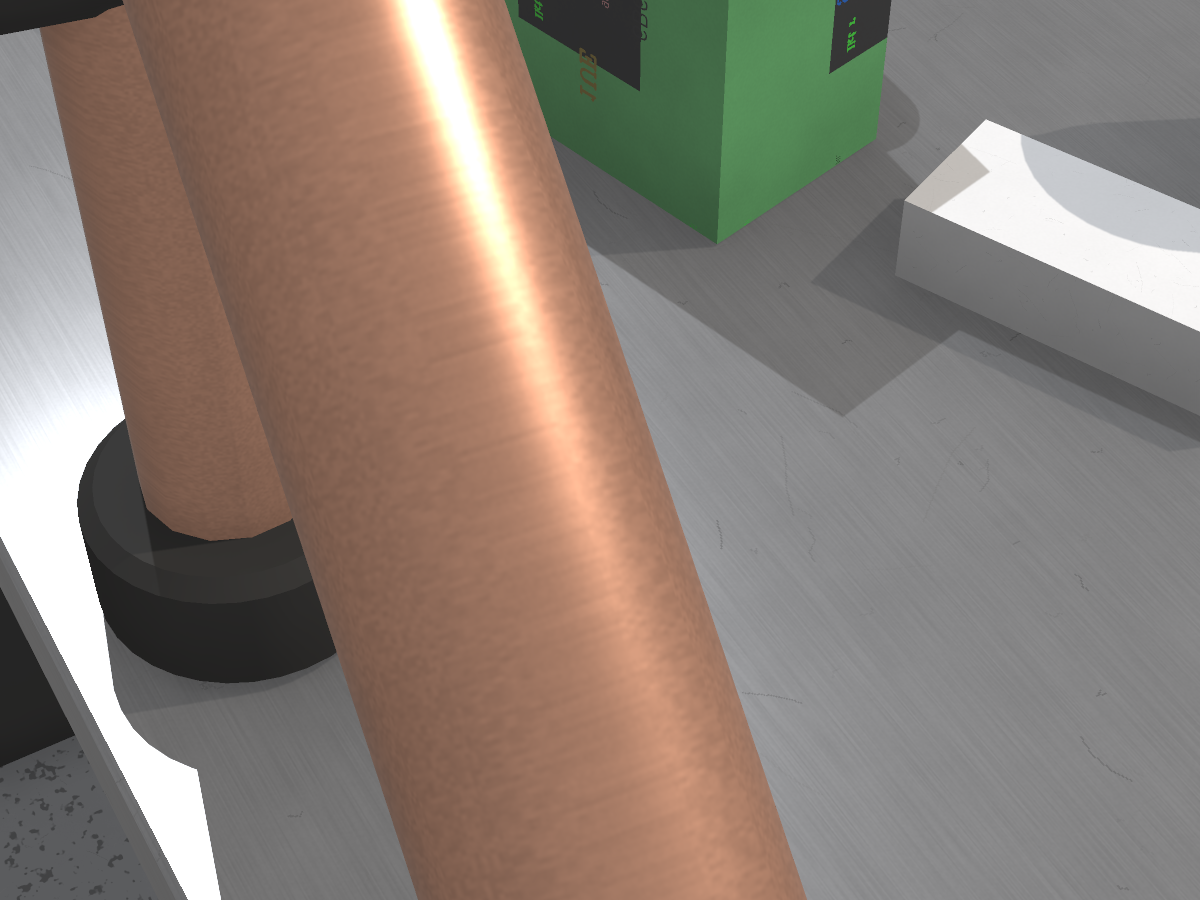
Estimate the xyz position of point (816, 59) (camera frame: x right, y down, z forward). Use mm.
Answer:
(56, -102, 581)

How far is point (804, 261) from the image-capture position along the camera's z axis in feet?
1.938

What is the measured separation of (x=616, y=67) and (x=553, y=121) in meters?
0.040

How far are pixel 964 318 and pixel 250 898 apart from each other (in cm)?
24.0

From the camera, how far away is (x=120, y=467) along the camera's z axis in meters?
0.491

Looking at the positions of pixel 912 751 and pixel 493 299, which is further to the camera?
pixel 912 751

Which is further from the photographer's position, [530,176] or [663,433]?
[663,433]

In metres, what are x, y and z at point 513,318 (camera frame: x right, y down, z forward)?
(-0.009, -0.013, 0.227)

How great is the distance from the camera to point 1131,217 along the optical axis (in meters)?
0.564

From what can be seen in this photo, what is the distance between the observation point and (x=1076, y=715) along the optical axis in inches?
19.17

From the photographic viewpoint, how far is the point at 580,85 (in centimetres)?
60.3

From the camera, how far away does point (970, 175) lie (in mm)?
575

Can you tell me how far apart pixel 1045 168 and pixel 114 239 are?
26.3 centimetres

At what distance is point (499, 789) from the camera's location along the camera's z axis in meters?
0.223

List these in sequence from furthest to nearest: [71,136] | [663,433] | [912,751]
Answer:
[663,433] > [912,751] > [71,136]

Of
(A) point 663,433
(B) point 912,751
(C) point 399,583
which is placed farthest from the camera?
(A) point 663,433

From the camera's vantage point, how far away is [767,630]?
1.652 ft

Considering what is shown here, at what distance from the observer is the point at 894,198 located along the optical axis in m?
0.609

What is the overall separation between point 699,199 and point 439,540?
37.6cm

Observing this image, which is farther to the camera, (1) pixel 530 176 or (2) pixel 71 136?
(2) pixel 71 136

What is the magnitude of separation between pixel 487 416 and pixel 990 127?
0.391 m

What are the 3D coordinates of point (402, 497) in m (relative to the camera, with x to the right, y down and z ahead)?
(-0.020, 0.005, 0.225)

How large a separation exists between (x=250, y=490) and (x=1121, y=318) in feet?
0.723
